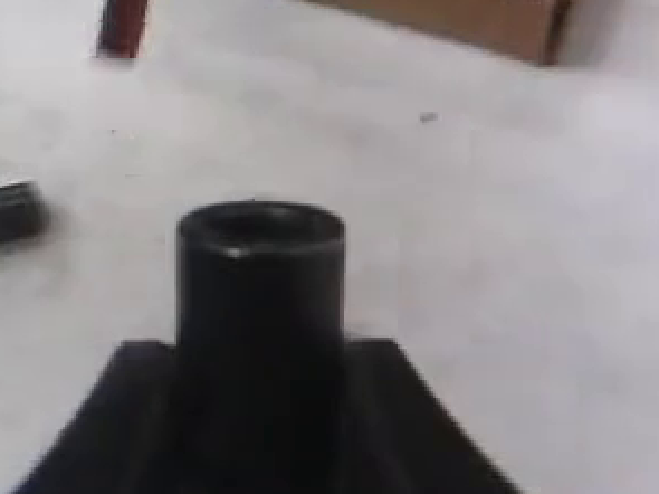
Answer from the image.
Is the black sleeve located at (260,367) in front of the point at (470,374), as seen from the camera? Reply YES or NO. YES
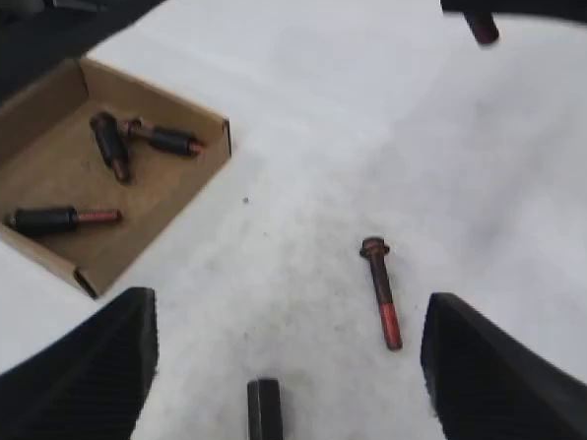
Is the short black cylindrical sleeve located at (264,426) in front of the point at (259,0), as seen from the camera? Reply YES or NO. YES
